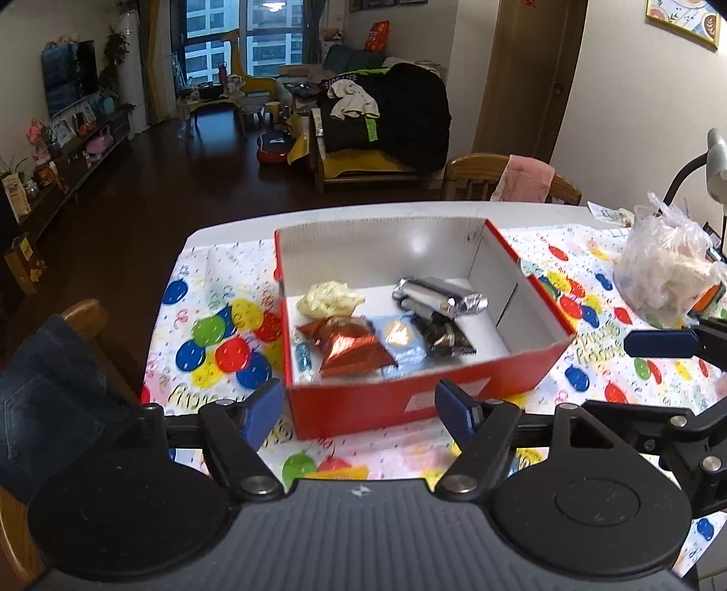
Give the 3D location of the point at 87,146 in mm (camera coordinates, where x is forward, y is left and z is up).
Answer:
(2216, 2631, 1511)

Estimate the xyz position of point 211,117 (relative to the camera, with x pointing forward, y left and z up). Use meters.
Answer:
(3.507, 1.847, 2.315)

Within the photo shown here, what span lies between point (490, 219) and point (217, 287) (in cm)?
52.4

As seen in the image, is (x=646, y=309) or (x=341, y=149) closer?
(x=646, y=309)

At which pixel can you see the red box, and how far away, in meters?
(408, 399), 0.283 meters

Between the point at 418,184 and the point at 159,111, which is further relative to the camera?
the point at 159,111

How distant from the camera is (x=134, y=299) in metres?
1.379

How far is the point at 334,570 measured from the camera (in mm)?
38

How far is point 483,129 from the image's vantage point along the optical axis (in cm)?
209.9

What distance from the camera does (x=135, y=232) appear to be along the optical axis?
175.9 cm

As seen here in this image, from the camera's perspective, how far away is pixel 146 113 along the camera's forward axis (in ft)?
10.849

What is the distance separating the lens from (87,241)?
168.4 cm

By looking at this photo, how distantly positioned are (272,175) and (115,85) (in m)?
2.866

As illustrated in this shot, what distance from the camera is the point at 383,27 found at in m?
2.277

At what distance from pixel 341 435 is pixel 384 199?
193.7 centimetres

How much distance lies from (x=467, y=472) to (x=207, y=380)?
13.79 inches

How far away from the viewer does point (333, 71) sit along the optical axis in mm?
3156

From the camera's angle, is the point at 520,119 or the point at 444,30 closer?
the point at 444,30
